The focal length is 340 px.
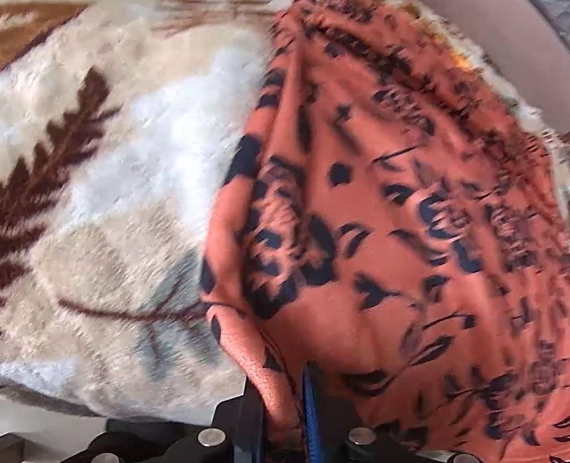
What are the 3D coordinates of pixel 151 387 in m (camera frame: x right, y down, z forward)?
(-0.054, 0.061, 0.119)

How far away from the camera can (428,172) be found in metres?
0.219

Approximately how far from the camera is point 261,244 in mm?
130

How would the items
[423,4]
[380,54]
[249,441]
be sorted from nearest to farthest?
[249,441] → [380,54] → [423,4]

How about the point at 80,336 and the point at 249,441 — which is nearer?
the point at 249,441

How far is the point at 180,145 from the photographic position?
14.9 cm

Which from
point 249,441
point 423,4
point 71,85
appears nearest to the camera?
point 249,441

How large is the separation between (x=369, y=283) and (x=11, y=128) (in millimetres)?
181

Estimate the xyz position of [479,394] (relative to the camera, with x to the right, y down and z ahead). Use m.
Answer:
(0.120, 0.095, 0.166)

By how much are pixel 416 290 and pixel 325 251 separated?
56mm

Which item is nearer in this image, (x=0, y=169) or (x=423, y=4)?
(x=0, y=169)

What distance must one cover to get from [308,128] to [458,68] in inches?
13.68

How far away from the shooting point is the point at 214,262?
0.117 meters

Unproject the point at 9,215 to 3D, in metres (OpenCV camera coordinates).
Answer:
(-0.114, -0.012, 0.108)

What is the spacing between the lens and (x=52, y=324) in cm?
10.6

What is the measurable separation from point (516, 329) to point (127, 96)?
29.4 centimetres

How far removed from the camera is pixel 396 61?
0.283 metres

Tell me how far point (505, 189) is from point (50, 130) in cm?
38.1

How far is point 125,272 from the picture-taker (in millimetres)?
123

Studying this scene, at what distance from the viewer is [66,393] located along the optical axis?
107mm

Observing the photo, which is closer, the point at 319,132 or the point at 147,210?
the point at 147,210

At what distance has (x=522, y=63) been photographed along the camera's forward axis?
2.039 ft

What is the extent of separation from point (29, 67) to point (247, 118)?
124 mm
